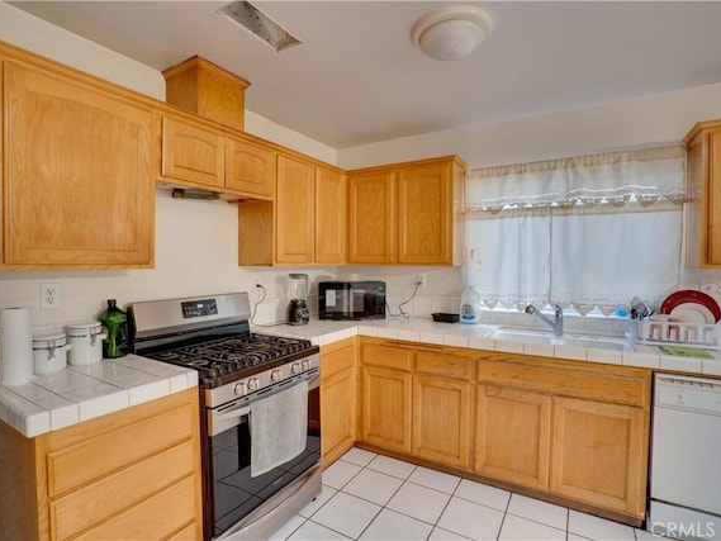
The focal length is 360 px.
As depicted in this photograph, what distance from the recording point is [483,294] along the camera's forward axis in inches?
112

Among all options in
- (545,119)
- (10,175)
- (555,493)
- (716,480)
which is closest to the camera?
(10,175)

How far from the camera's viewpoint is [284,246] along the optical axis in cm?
252

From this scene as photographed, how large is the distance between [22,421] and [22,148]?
3.18 ft

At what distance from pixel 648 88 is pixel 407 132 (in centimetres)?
158

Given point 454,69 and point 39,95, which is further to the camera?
point 454,69

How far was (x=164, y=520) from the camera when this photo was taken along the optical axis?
144 centimetres

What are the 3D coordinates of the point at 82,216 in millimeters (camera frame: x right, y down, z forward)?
(-1165, -229, 1517)

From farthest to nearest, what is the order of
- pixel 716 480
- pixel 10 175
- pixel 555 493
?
pixel 555 493 → pixel 716 480 → pixel 10 175

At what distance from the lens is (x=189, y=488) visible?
153 centimetres

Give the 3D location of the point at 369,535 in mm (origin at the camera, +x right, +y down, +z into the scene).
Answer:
(45, 1352, 1847)

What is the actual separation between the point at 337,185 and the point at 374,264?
0.72 meters

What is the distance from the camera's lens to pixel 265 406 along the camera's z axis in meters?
1.75

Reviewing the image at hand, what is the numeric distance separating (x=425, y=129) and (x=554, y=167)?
102cm

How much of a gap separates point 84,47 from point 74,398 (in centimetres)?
162

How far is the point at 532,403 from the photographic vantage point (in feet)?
6.96

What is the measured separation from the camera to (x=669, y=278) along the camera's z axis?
2.30m

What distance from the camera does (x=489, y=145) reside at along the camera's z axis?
9.16ft

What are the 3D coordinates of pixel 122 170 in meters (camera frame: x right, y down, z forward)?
(-1.08, -0.45, 1.63)

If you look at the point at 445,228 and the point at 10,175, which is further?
the point at 445,228

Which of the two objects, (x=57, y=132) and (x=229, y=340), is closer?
(x=57, y=132)

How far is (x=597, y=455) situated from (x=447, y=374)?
0.88m

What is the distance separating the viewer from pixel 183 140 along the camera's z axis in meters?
1.85
